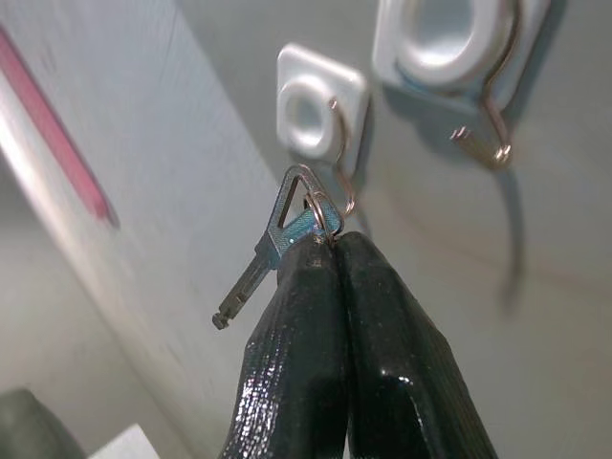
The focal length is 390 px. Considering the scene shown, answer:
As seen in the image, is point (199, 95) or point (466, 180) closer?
point (466, 180)

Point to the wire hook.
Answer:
[338,165]

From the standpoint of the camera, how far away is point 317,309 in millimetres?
67

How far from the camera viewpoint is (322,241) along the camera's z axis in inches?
3.65

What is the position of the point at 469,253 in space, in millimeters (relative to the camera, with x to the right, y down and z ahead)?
(50, 9, 119)

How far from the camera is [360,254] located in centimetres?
8.3

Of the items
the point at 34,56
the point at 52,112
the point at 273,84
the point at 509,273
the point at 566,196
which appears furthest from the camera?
the point at 52,112

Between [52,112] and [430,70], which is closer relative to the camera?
[430,70]

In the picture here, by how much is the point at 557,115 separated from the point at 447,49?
0.094ft

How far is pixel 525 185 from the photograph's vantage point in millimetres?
96

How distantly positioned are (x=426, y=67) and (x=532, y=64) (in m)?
0.02

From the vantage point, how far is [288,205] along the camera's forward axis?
0.13 meters

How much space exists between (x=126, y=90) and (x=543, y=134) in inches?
11.43

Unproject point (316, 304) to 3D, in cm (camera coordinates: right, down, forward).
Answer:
(0.2, 1.4, 6.7)

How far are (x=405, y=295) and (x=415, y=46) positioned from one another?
0.207 ft

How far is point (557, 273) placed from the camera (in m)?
0.10

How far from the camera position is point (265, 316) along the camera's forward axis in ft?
0.23

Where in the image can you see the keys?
(276, 251)

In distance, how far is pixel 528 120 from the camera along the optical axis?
0.09 meters
